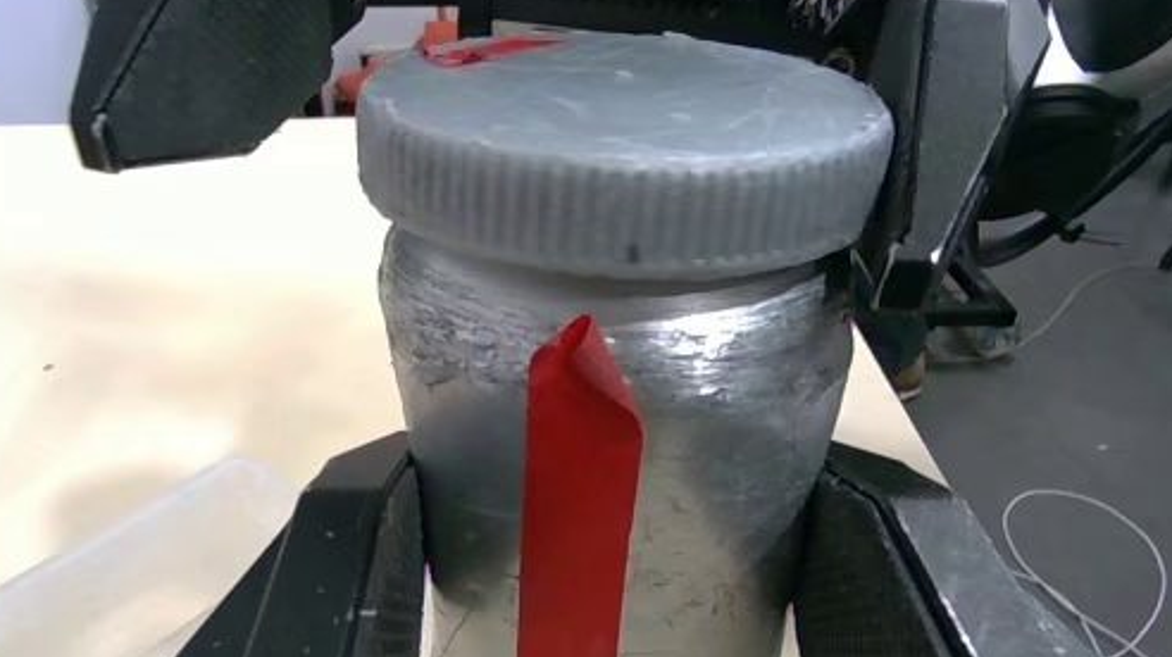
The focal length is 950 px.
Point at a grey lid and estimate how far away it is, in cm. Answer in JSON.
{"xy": [594, 153], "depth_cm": 6.6}
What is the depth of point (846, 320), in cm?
8.1
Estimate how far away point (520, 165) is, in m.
0.067
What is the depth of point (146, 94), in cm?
8.7
